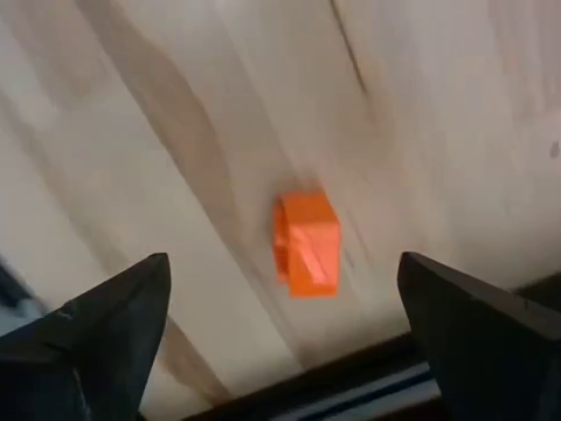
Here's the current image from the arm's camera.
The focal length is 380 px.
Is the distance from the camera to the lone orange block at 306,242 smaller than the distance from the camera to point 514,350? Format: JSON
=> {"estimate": false}
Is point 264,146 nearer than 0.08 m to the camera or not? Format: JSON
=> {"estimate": false}
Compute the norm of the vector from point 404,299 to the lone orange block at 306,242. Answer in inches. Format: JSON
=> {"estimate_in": 1.8}
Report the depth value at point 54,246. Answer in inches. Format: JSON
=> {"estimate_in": 6.8}
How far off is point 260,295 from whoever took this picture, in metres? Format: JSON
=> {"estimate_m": 0.190}
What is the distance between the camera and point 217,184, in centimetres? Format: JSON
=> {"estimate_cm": 16.5}
